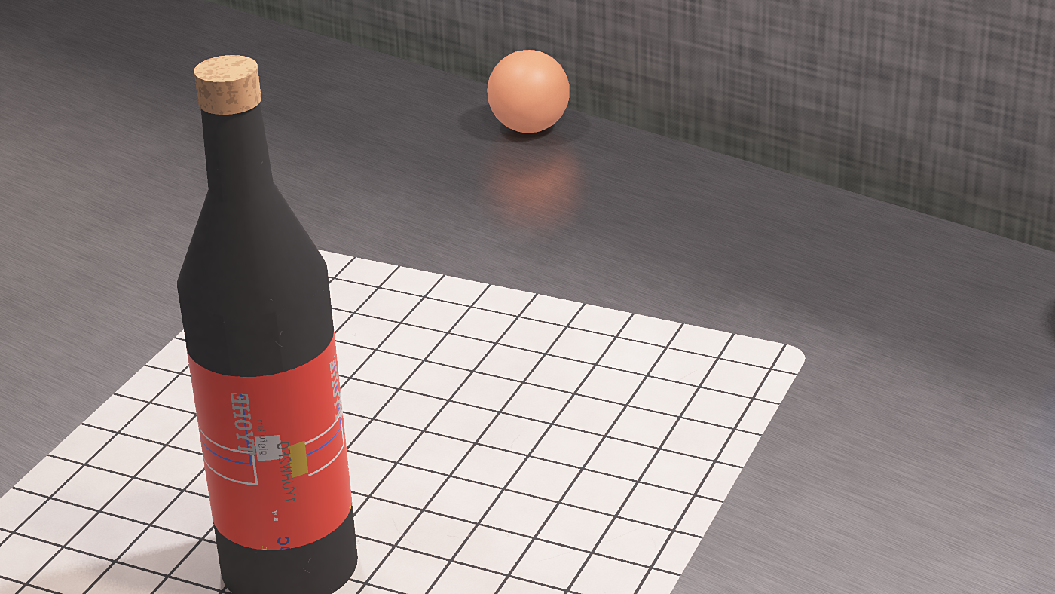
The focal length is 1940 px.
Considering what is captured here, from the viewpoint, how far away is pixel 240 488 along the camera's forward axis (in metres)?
1.008

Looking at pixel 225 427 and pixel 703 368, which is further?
pixel 703 368

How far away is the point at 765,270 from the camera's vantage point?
1.329 metres

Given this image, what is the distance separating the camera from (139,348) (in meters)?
1.274

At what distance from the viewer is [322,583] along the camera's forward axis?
1.047 m

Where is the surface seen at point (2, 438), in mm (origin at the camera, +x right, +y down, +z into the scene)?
(-322, 87, 1192)

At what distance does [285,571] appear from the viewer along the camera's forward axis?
1.034 m

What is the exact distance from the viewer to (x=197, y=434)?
118.7cm

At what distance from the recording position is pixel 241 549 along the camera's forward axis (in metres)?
1.032

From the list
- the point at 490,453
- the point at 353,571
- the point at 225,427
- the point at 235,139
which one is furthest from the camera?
the point at 490,453

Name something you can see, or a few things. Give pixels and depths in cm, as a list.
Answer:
- ball (528,91): 147.8 cm

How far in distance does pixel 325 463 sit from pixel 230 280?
123 mm

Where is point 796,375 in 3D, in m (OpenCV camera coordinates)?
(0.169, 0.049, 1.218)

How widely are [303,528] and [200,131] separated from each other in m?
0.597

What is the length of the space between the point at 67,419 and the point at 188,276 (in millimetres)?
285

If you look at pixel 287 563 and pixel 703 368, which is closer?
pixel 287 563

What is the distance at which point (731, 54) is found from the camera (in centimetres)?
149.9

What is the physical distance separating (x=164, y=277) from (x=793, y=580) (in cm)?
52.4
